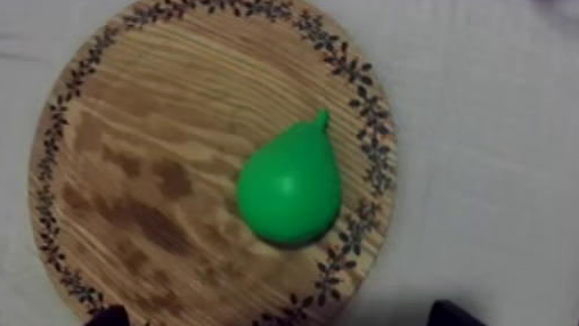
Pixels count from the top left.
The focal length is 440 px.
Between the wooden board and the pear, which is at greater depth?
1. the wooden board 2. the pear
1.
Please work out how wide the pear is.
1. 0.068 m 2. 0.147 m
1.
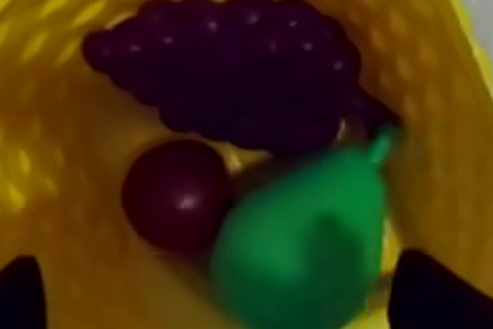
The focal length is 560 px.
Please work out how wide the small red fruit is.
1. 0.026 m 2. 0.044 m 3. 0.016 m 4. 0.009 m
2.
